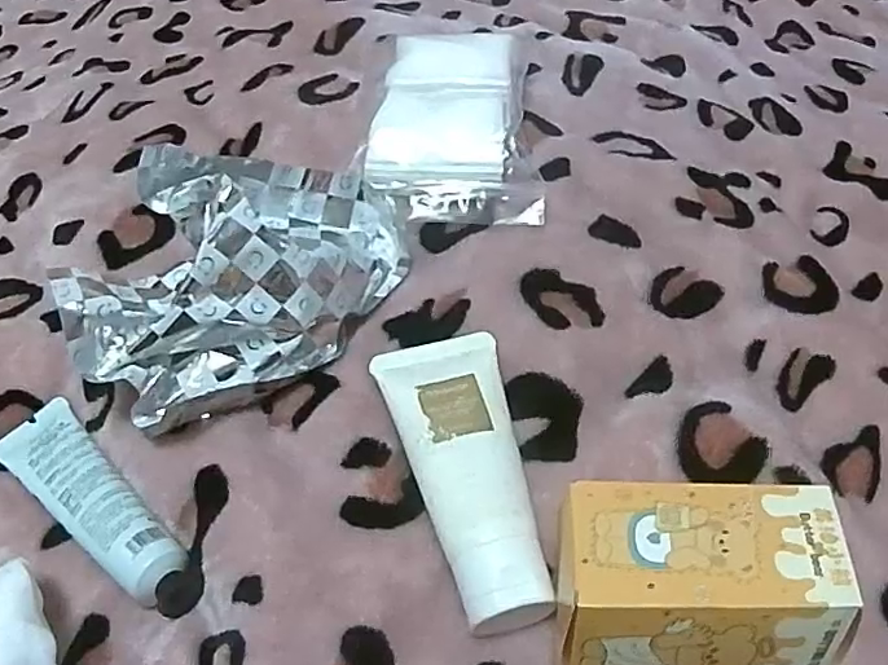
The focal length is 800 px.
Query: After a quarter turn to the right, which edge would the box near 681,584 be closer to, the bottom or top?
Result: Bottom
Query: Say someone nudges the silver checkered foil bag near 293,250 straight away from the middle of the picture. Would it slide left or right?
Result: Left
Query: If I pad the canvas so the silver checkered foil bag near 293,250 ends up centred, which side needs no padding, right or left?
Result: Right
